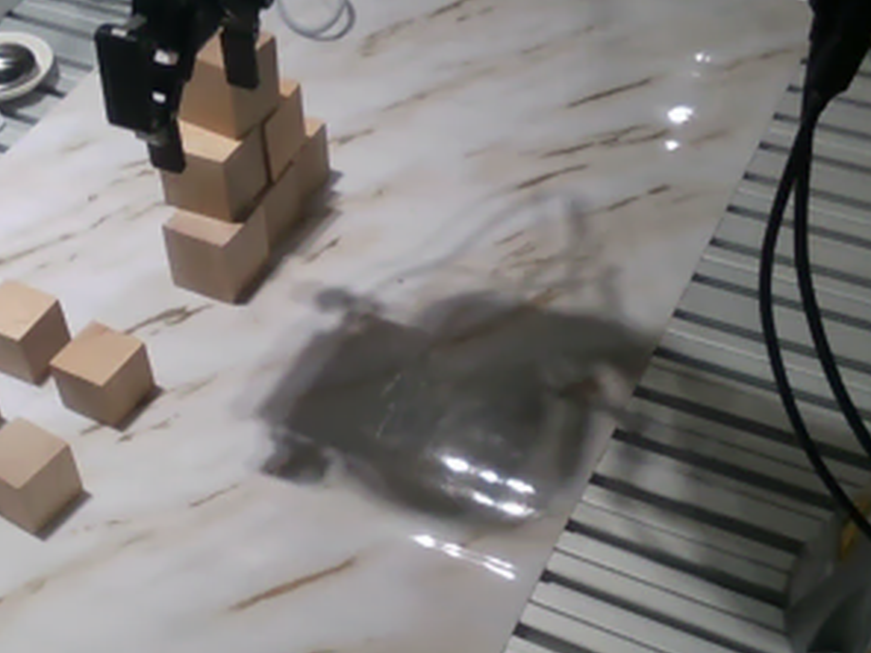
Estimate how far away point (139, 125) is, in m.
0.760
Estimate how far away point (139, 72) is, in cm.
74.0
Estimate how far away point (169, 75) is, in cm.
77.0
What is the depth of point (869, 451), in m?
0.735
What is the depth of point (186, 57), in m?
0.769
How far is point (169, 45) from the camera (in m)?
0.765
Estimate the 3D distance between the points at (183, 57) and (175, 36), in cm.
1.2
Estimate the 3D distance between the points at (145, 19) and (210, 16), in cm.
5.5
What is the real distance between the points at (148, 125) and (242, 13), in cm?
10.1
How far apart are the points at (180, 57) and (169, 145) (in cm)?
5.6
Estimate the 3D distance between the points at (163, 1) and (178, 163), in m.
0.100
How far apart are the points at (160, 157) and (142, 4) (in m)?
0.092
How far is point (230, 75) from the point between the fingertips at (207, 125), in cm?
4.4
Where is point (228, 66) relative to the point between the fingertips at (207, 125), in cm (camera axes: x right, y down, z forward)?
1.1, -4.1, 1.8
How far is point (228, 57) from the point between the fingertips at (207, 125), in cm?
4.8
